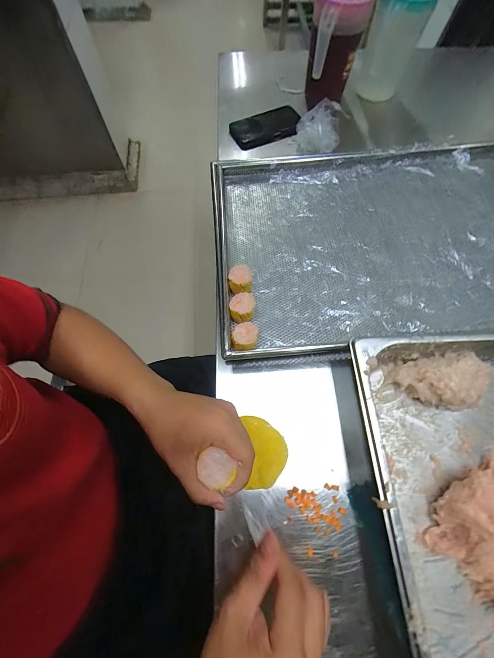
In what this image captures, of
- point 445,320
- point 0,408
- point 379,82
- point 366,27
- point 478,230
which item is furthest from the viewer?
point 379,82

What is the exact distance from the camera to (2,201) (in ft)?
5.069

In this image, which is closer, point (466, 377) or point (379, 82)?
point (466, 377)

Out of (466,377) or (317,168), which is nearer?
(466,377)

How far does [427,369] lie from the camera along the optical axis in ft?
1.198

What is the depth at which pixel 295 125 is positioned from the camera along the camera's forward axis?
613 millimetres

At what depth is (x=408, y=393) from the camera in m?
0.385

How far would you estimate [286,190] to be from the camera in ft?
1.757

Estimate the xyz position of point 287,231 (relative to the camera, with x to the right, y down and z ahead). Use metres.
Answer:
(0.075, -0.180, 0.490)

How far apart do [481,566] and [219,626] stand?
0.297 meters

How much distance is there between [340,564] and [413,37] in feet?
3.267

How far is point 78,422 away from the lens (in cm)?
33.6

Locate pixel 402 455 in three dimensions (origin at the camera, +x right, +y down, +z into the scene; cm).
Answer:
(20.9, 17.0, 35.6)

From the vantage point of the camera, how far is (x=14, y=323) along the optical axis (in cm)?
27.5

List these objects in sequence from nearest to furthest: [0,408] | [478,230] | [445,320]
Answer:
[0,408] < [445,320] < [478,230]

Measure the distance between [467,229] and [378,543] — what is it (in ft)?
1.713

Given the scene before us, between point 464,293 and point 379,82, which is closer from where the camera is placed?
point 464,293

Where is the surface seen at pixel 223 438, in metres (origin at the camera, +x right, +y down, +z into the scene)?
(-0.021, 0.098, 0.239)

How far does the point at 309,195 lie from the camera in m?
0.524

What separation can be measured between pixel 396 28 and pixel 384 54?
41 mm

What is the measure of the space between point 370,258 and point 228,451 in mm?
397

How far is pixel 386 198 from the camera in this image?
1.698 feet

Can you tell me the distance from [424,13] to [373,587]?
100.9cm
